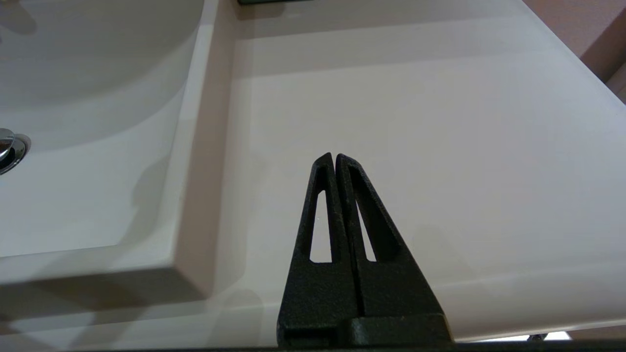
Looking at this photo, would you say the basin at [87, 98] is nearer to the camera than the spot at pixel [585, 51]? Yes
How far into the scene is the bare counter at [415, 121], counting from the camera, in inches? 11.5 in
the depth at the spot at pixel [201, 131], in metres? 0.236 m
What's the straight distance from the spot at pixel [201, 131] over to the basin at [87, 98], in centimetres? 26.9 cm
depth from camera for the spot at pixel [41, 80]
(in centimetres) 39.8 cm
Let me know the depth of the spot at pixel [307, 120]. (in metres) 0.301 m
